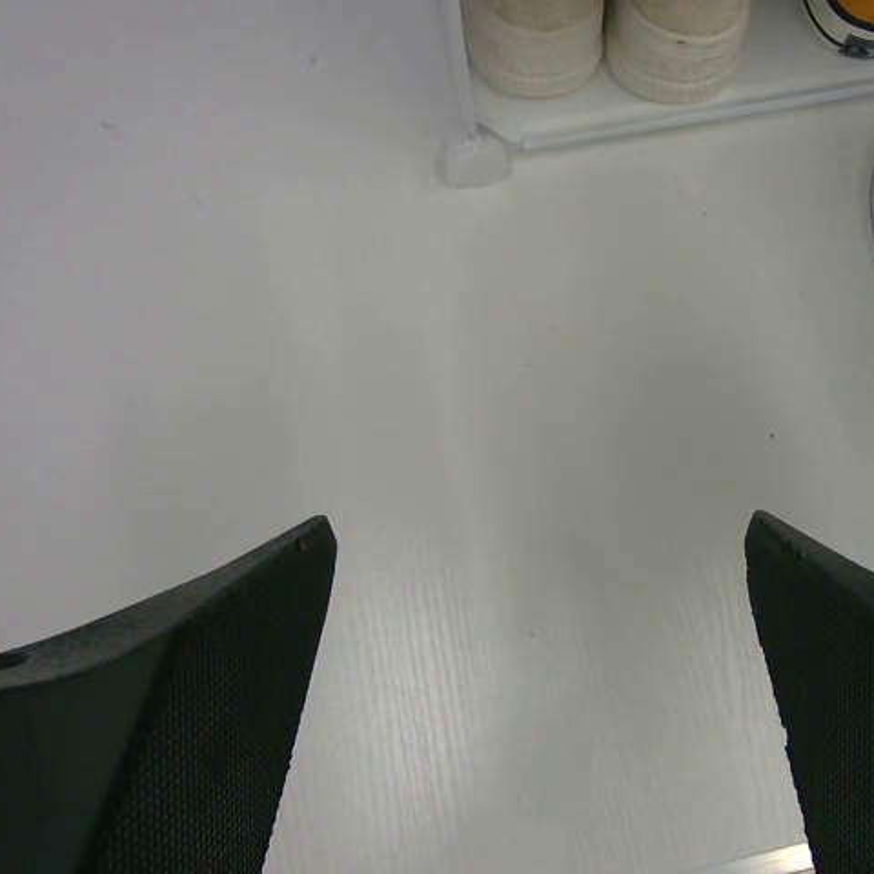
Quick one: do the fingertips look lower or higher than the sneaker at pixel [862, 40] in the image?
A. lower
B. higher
A. lower
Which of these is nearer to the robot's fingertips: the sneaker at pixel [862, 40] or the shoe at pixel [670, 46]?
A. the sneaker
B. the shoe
B. the shoe
